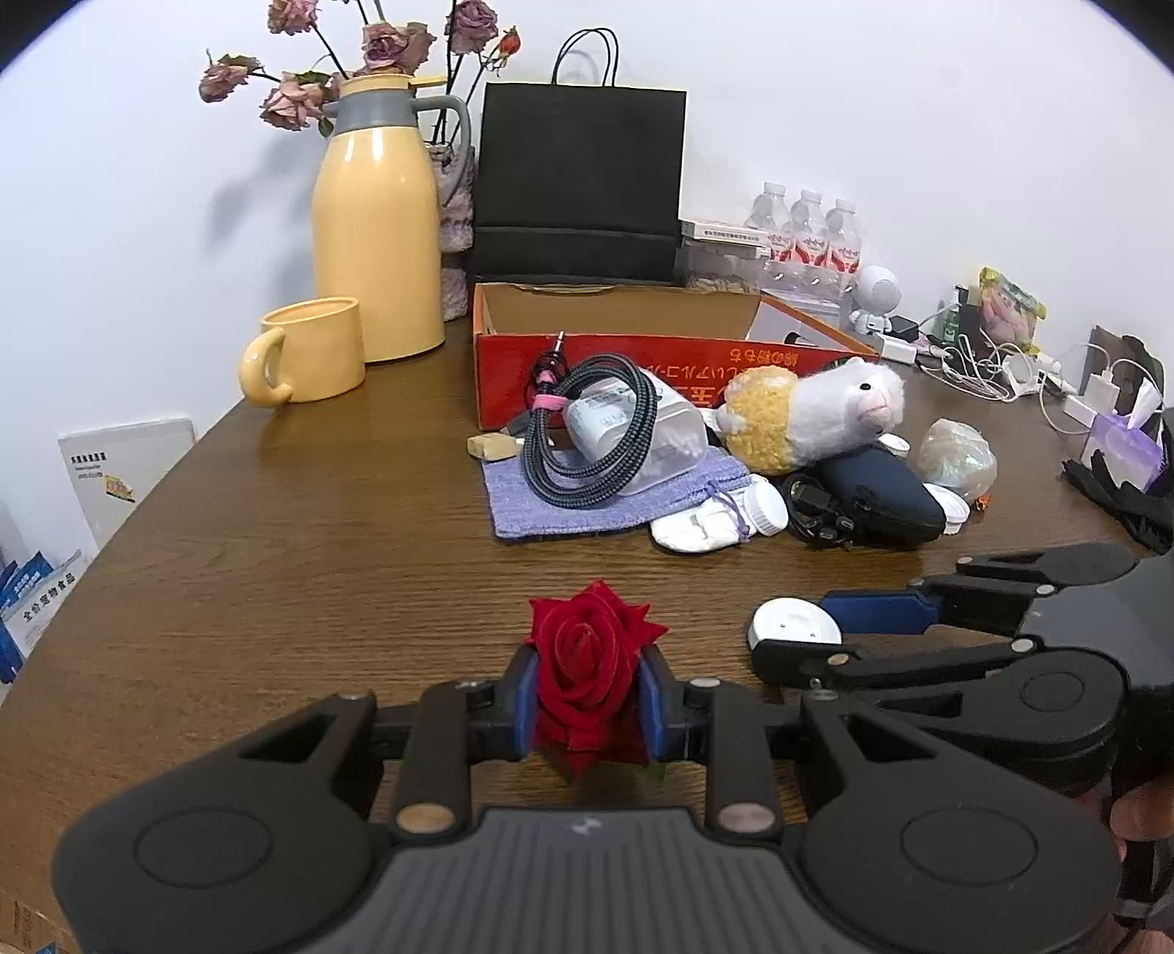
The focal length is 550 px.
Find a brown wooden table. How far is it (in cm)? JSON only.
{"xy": [279, 558], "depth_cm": 25.6}
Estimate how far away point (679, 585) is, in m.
0.256
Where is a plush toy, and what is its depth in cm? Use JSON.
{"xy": [815, 415], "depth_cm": 29.5}
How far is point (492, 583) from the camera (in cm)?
25.0
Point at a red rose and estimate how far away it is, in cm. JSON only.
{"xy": [588, 661], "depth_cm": 14.3}
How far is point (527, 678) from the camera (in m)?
0.120
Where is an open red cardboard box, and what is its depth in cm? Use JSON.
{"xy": [661, 353], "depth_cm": 37.0}
